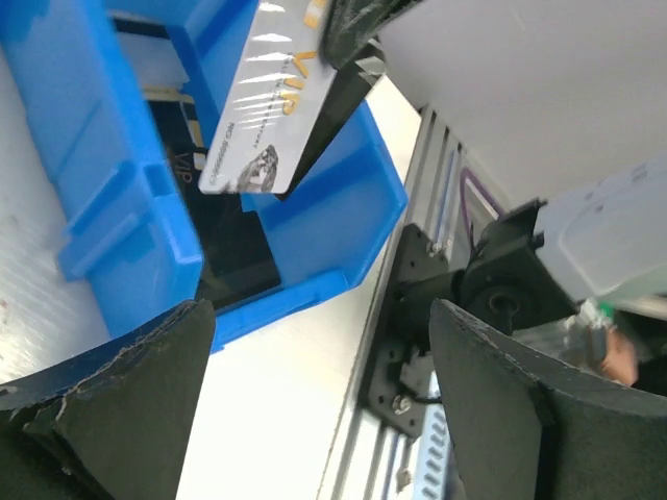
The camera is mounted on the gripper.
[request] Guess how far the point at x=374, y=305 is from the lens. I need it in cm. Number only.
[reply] 39.0
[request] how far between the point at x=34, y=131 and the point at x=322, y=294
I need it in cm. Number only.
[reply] 17.7
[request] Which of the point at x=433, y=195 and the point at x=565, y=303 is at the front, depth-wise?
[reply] point at x=565, y=303
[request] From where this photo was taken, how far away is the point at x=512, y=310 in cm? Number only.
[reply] 31.3
